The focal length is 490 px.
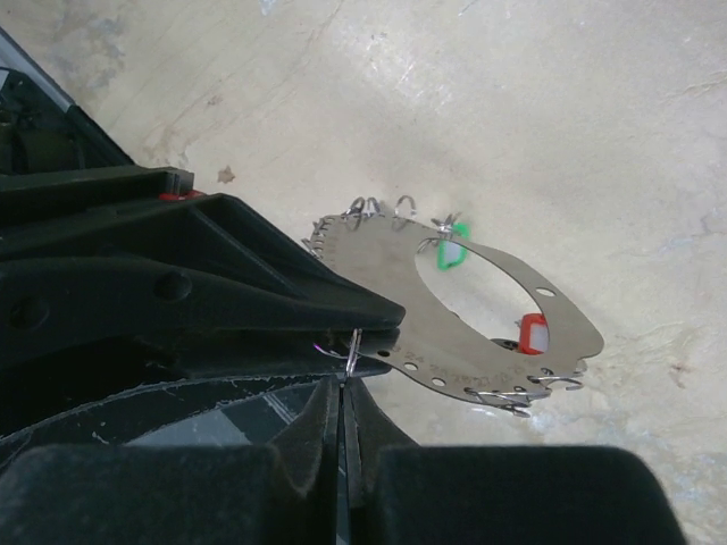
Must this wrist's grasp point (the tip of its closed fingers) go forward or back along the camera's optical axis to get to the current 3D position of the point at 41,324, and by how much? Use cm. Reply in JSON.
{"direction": "back", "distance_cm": 4.6}

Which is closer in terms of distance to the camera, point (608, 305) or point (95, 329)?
point (95, 329)

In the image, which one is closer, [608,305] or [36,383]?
[36,383]

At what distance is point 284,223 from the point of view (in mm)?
401

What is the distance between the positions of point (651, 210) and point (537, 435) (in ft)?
0.577

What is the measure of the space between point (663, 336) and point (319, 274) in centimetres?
26.6

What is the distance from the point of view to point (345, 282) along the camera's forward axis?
178 millimetres

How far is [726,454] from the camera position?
330 mm

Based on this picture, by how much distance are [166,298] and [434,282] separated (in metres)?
0.268

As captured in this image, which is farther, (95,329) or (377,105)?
(377,105)

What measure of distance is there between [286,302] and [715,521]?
364 mm

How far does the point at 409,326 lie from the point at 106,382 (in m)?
0.110

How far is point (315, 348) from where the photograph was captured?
6.37 inches

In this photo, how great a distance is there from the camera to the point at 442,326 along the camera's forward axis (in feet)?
0.664

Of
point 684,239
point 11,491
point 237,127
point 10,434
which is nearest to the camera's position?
point 11,491

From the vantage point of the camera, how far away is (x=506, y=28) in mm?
327

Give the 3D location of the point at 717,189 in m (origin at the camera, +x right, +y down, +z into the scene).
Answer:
(0.217, -0.051, 0.306)

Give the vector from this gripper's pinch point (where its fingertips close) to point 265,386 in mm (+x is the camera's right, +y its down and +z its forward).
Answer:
(-24, 7, 1)

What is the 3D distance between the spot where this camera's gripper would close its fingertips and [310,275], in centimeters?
4.1

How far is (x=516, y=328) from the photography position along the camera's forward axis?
358 millimetres

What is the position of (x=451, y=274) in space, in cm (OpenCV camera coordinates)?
(6.5, 0.1, 36.6)

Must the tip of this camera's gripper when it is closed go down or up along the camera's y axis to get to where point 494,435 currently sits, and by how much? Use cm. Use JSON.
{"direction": "down", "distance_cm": 9.6}

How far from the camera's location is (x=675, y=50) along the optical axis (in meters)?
0.301

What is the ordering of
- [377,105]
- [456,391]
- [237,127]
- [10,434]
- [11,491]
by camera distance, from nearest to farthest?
[11,491], [10,434], [456,391], [377,105], [237,127]

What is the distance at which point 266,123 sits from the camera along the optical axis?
0.391m

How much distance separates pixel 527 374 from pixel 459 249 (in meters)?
0.180

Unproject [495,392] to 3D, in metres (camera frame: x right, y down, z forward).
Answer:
(0.047, 0.042, 0.175)
